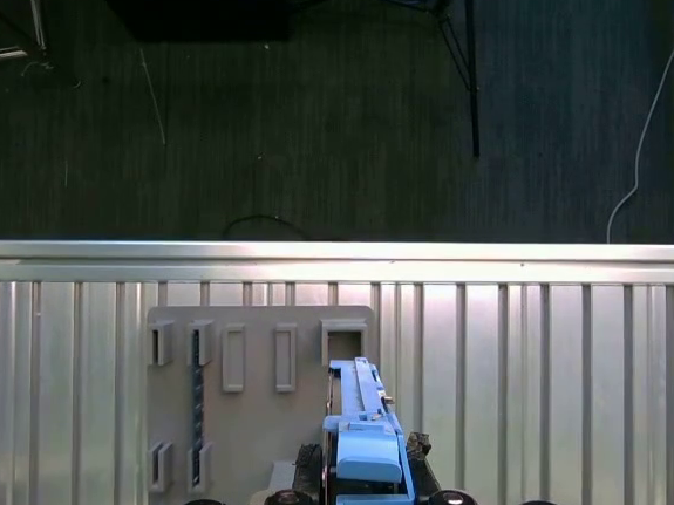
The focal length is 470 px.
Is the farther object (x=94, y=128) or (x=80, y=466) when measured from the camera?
(x=94, y=128)

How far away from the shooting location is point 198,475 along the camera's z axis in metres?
0.395

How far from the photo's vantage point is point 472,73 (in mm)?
1150

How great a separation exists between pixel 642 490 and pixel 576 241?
0.980m

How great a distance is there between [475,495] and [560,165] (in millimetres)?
1118

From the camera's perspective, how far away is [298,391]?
41.4 centimetres

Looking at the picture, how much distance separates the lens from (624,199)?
51.29 inches

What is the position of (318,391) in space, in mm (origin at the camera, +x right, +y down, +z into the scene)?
(-17, 126, 415)

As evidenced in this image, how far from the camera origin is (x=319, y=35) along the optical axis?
132.0cm

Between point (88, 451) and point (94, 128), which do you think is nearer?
point (88, 451)

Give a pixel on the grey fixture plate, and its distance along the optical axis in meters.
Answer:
(250,393), 0.413 meters

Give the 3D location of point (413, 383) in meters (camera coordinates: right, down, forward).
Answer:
(0.071, 0.122, 0.427)

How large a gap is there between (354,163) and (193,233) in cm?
48.5

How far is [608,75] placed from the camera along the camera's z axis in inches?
52.42

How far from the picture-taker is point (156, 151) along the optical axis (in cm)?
129.1

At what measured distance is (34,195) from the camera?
4.191ft

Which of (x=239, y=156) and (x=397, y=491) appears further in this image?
(x=239, y=156)

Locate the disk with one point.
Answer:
(360, 423)

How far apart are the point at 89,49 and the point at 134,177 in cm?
38.4
